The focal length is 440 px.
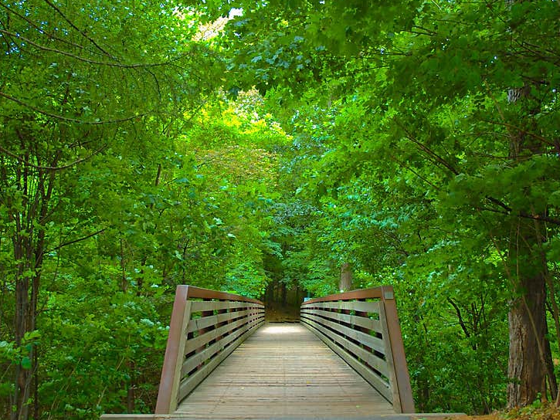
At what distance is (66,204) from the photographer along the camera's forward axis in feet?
19.2

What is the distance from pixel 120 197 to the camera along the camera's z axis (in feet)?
19.1

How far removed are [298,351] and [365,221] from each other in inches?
118

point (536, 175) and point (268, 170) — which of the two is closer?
point (536, 175)

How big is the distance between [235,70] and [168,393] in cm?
305

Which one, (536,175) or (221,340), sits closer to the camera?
(536,175)

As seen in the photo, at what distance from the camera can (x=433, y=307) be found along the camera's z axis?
7.92 metres

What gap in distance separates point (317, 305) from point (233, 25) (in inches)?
415

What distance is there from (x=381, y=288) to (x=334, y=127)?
3.38 m

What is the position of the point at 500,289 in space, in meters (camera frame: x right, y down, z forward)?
(2.30, 0.82, 4.53)

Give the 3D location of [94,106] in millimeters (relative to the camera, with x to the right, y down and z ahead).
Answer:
(-2080, -1155, 5036)

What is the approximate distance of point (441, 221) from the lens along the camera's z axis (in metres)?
4.96

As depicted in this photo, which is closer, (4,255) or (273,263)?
(4,255)

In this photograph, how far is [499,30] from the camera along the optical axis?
10.6 feet

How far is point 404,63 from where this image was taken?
11.6 feet

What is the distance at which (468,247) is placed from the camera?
15.3 ft

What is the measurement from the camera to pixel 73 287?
6.35m

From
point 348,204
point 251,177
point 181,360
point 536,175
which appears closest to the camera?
point 536,175

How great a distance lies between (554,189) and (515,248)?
0.80 m

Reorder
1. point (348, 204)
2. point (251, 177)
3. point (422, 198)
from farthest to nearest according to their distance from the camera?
point (251, 177), point (348, 204), point (422, 198)

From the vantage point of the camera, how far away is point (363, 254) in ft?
33.4

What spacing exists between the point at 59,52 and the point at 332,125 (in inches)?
197

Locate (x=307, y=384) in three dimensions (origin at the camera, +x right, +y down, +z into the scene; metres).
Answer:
(0.33, 2.12, 5.31)
